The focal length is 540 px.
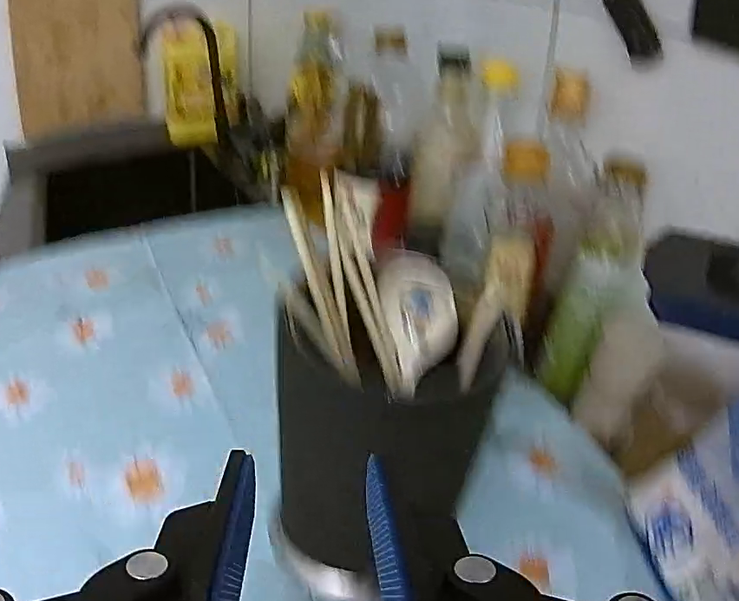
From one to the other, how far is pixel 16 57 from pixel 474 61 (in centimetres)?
83.6

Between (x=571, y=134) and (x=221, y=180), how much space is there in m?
0.655

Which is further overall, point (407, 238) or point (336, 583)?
point (407, 238)

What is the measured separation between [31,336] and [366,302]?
0.375 meters

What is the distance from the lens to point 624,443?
1.180 ft

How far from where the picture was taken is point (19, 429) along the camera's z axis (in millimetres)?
347

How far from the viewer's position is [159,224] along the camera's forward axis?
103.8 cm

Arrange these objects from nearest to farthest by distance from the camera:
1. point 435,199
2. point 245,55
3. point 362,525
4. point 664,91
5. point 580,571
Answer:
point 362,525, point 580,571, point 664,91, point 435,199, point 245,55

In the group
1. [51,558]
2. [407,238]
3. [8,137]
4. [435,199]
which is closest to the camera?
[51,558]

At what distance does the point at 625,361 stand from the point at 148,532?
1.115 feet

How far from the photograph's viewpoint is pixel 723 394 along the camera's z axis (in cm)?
33.4

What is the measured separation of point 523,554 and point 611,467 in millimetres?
111

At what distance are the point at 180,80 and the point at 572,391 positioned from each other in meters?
0.905

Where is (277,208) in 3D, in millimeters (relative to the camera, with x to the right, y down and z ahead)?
(-126, -128, 727)

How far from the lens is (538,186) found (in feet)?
1.211

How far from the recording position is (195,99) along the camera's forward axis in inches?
38.01

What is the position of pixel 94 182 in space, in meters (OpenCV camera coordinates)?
(-0.522, -0.236, 0.921)

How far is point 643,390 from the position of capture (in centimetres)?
34.4

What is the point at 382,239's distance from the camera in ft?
1.918

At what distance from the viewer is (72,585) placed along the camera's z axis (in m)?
0.250

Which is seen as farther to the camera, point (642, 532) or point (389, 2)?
point (389, 2)

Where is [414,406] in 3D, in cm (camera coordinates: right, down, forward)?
(1.7, 3.9, 19.7)

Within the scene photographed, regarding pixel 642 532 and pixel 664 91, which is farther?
pixel 664 91
